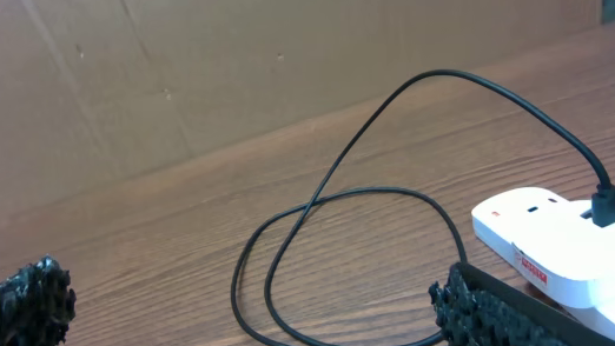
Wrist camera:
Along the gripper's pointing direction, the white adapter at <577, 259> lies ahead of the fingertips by 0.094 meters.
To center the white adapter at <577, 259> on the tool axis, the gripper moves 0.176 meters right and 0.077 meters down.
